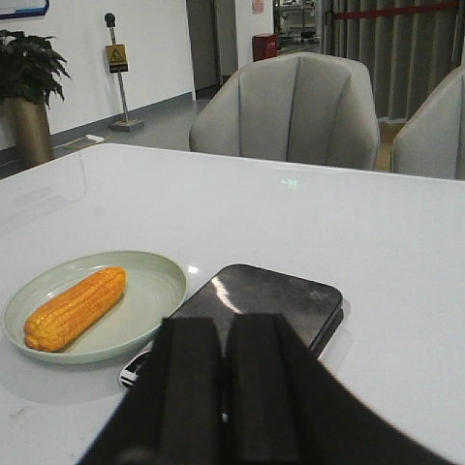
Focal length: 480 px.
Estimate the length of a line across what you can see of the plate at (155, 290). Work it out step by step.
Actual span ≈ 19.1 cm
Edges: (3, 330), (186, 285)
Span in the image = √((186 − 3)² + (330 − 285)²) = 188 px
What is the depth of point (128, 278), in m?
0.58
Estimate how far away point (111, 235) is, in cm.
71.7
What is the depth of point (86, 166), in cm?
105.2
